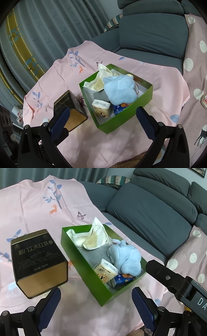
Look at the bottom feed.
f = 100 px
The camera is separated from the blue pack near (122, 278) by 27.2 centimetres.
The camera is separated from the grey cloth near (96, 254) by 34.2 centimetres.
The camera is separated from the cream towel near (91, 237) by 33.4 centimetres.
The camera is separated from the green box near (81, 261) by 25.7 centimetres.
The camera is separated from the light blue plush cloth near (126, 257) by 26.4 centimetres.
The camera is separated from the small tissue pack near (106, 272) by 23.5 centimetres.
